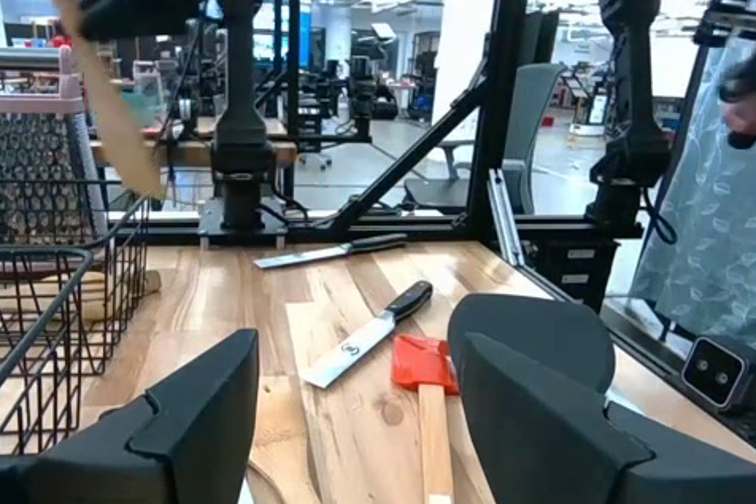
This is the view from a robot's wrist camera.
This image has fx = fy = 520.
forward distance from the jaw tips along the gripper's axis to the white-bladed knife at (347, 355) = 311 mm
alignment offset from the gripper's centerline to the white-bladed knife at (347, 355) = right: 16 mm, down: 168 mm
